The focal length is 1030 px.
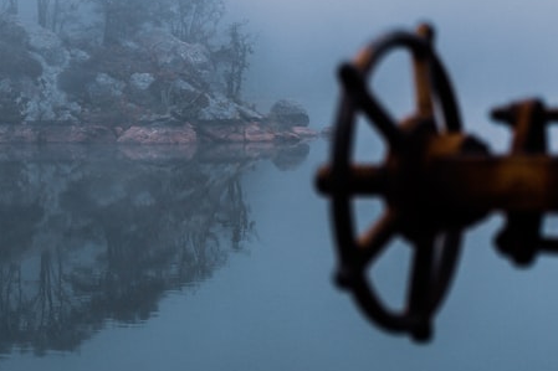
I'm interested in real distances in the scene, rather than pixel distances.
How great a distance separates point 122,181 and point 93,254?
72.1 feet

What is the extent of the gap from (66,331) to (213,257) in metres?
12.3

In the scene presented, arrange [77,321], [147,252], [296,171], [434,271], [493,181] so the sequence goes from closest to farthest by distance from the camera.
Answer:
1. [493,181]
2. [434,271]
3. [77,321]
4. [147,252]
5. [296,171]

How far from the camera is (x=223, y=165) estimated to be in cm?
7568

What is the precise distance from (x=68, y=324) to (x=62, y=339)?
1757mm

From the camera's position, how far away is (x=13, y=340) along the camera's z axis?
32339 mm

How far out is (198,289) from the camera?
38.9 meters

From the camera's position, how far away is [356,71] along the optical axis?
3652 millimetres

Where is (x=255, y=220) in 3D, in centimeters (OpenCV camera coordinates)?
(-122, 175, 5246)

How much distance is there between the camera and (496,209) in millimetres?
3794

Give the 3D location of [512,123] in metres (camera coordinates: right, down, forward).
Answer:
(0.91, -0.24, 4.12)

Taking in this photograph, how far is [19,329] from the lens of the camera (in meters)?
33.6

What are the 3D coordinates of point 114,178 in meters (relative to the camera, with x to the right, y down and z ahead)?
(-10.88, -0.48, 68.02)

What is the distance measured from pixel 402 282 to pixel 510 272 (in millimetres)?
6118

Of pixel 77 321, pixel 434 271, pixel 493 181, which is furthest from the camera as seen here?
pixel 77 321

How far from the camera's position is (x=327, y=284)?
39.1m

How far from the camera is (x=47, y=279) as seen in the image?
131ft

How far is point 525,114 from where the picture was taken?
3.93 meters

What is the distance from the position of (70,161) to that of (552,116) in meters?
74.2

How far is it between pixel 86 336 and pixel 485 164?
30.0m

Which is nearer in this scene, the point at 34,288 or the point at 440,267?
the point at 440,267

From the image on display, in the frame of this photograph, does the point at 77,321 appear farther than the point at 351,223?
Yes

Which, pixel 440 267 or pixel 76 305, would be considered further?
pixel 76 305
